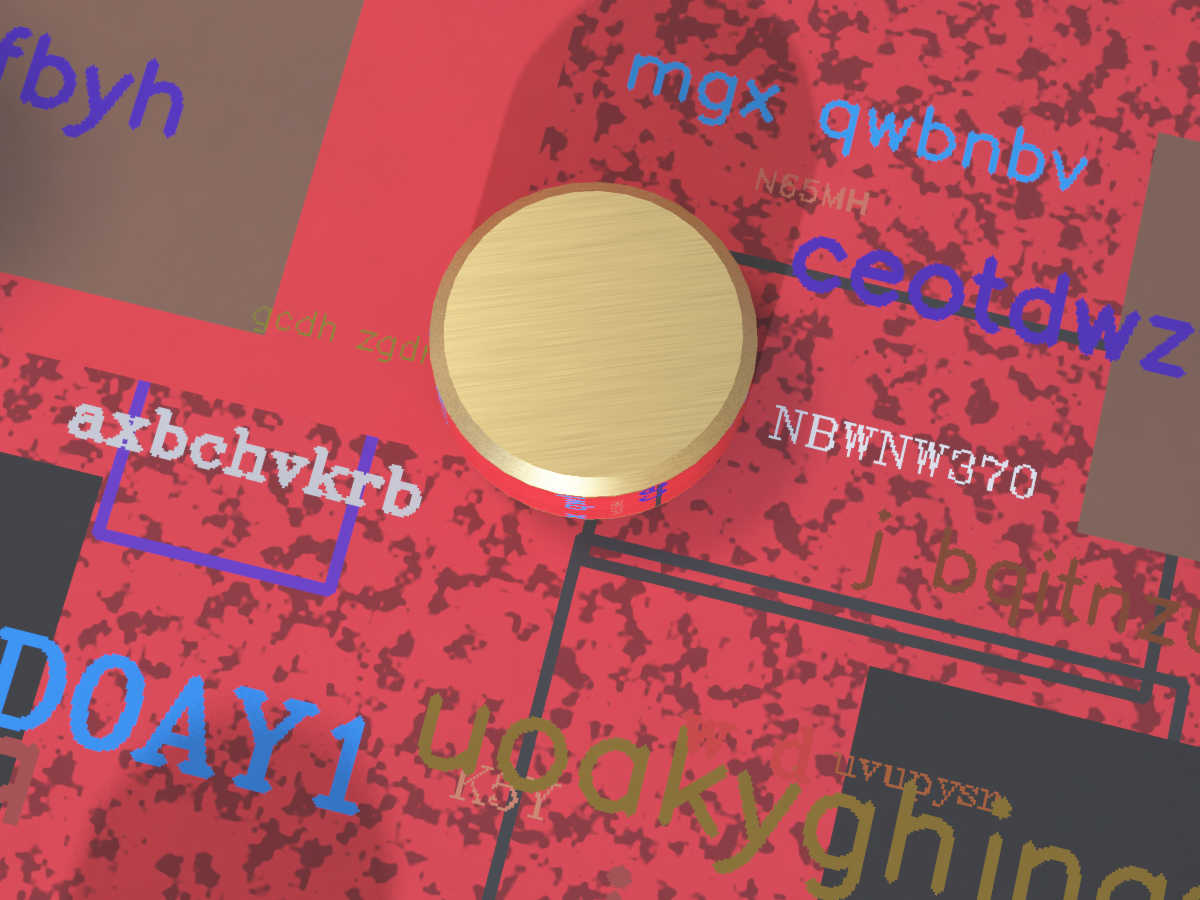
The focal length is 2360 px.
Query: Depth reading at the can located at (593, 349), in millimeters? A rough figure will do.
Result: 605 millimeters.
Query: Checking: how far is the spot at (698, 45) from my camera right now, in millimeters? A rough figure will do.
Result: 663 millimeters.
Query: Estimate the camera's range to the spot at (593, 209). Use millimeters. A rough figure will do.
Result: 614 millimeters.
Query: Estimate the real-world distance between the can located at (593, 349) and the spot at (584, 339). Use millimeters. A rough figure will do.
Result: 4 millimeters.
Query: Distance of the spot at (922, 61) from the lens, in millimeters? A rough figure will do.
Result: 662 millimeters.
Query: Please tell me the depth of the spot at (203, 373) as seen from the camera. Use millimeters. A rough figure will do.
Result: 640 millimeters.
Query: Let me check the distance from the spot at (699, 430) to the spot at (922, 61). Use millimeters. A rough figure will do.
Result: 138 millimeters.
